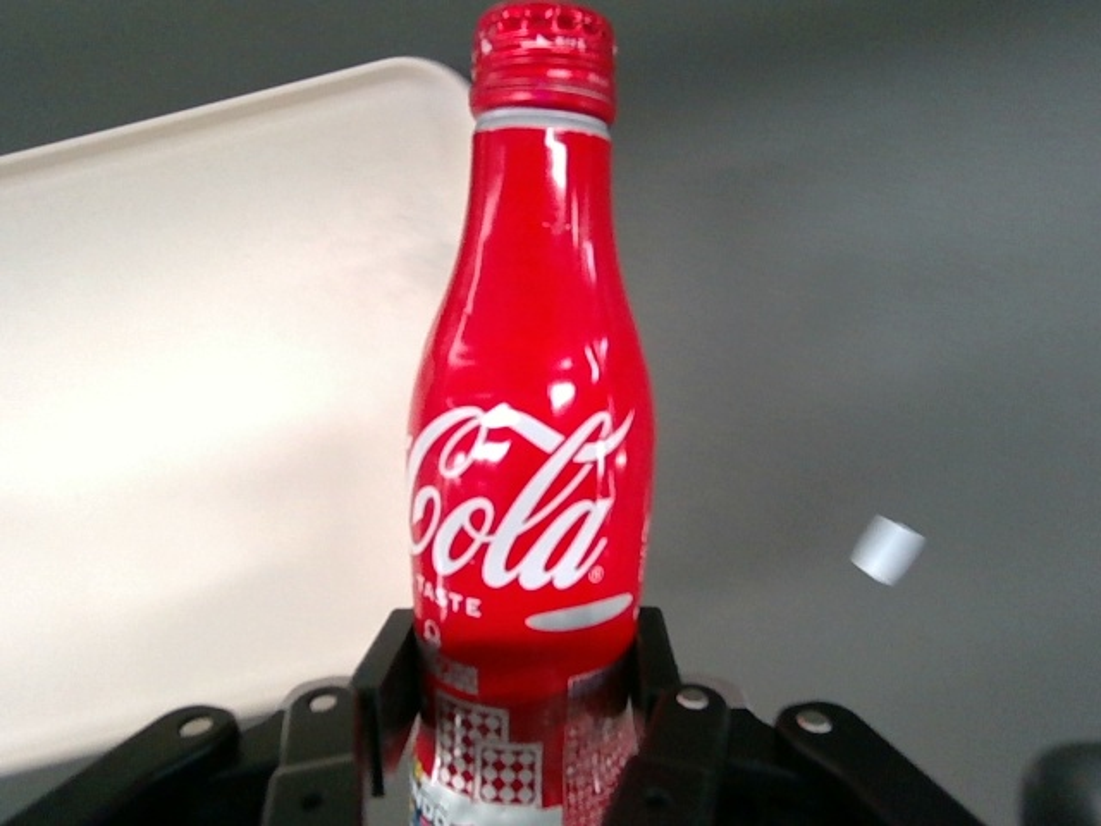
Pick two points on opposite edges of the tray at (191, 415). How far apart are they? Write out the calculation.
True size ≈ 28.6 cm
Opposite edges: (235, 100), (235, 709)
Size in the image = 709 − 100 = 609 px
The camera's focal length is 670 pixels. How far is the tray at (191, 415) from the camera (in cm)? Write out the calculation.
Distance from the camera = focal length × true size ÷ size in the image = 670 × 28.6 ÷ 609 = 31.5 cm
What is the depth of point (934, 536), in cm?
32.9
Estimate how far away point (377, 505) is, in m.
0.312
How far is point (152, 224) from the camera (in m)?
0.288
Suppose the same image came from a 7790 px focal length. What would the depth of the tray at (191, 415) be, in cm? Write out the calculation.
Distance from the camera = focal length × true size ÷ size in the image = 7790 × 28.6 ÷ 609 = 365.8 cm
